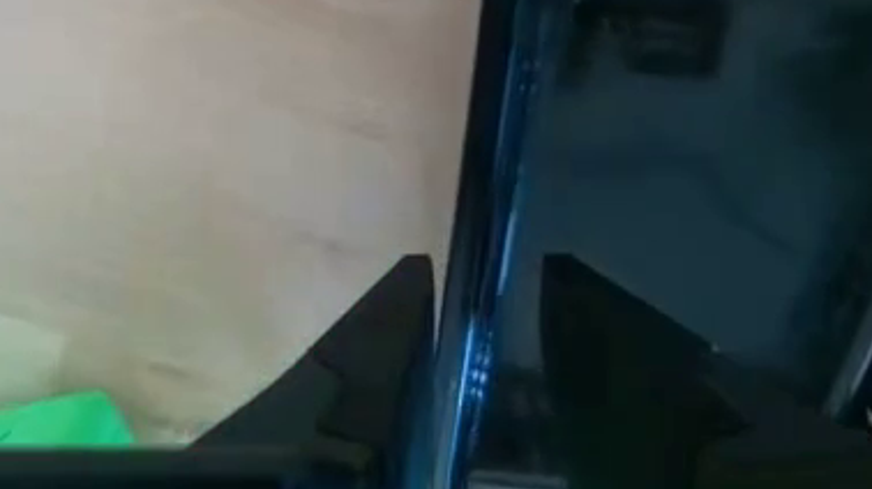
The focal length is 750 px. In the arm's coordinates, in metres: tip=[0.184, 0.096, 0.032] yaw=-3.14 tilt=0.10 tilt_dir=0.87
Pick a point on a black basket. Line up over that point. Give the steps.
Black basket: pixel (794, 181)
Going straight down, the gripper lands at: (484, 164)
Offset right in the image: about 0.062 m
Offset up in the image: about -0.003 m
Image right, in the arm's axes = (cos(yaw), sin(yaw)) = (cos(-3.14), sin(-3.14)) = (-1.000, -0.002)
Image up, in the arm's axes = (-sin(yaw), cos(yaw)) = (0.002, -1.000)
Move = offset right * image right + offset up * image up = 0.062 * (-1.000, -0.002) + (-0.003) * (0.002, -1.000) = (-0.062, 0.003) m
New position = tip + move = (0.184, 0.096) + (-0.062, 0.003) = (0.122, 0.099) m
Length of the move = sqrt((-0.062)^2 + 0.003^2) = 0.062 m
Lined up already (within 0.02 m)? 0.062 >= 0.02, so no
